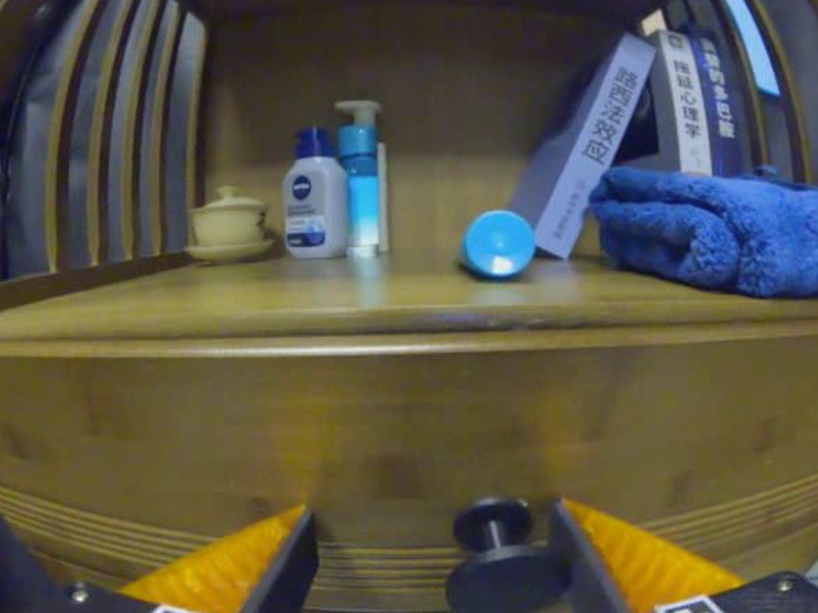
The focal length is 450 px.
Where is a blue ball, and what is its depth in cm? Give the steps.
Position in the image: (498, 243)
Endpoints: (460, 245), (535, 245)
Size in the image = 535 − 460 = 75 px
Actual size ≈ 3.4 cm
Distance = focal length × actual size ÷ size in the image = 450 × 3.4 ÷ 75 = 20.4 cm
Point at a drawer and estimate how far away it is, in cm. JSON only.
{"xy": [423, 436], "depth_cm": 13.4}
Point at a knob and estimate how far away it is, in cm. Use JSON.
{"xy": [495, 561], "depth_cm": 11.1}
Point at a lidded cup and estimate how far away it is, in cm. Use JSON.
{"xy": [228, 222], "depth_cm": 35.7}
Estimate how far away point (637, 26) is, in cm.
39.0
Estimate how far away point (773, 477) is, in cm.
15.3
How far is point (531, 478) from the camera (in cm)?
14.0
